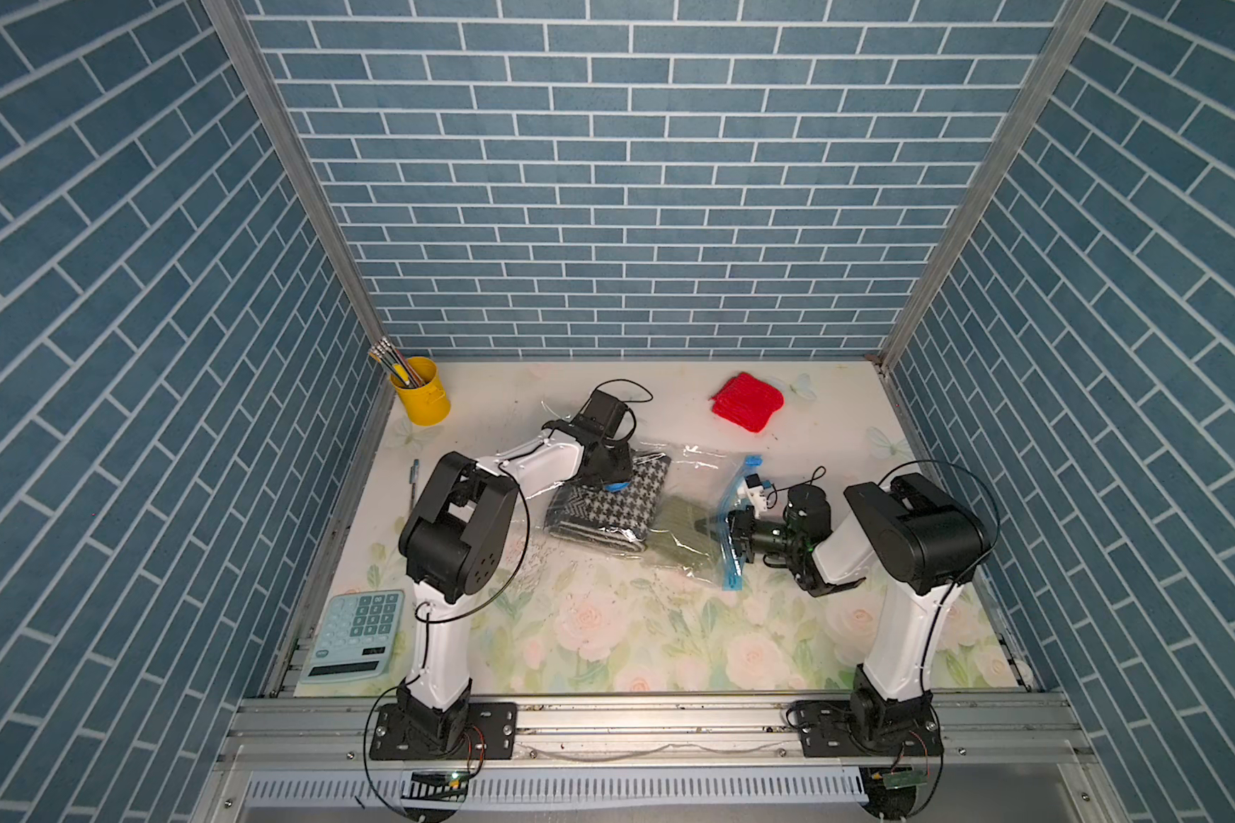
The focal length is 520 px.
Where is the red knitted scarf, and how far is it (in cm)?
(746, 401), 110.2 cm
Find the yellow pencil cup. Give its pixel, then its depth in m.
(428, 405), 1.057 m
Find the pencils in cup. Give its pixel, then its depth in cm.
(385, 353), 101.8 cm
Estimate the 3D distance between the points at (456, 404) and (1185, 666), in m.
1.20
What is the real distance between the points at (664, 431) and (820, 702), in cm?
54.5
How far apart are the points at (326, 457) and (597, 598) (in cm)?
58.5
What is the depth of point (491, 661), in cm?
81.5
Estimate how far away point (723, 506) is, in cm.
89.7
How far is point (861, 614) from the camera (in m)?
0.86
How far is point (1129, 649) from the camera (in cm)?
68.0
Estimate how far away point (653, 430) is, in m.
1.10
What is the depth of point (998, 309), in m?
0.91
